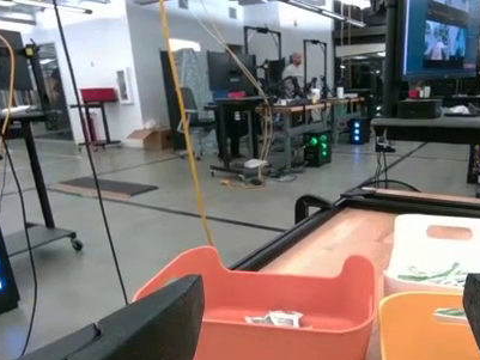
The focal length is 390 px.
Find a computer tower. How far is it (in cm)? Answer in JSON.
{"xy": [315, 139], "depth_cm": 397.7}
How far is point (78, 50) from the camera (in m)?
4.75
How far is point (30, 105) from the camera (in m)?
2.18
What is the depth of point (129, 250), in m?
2.34
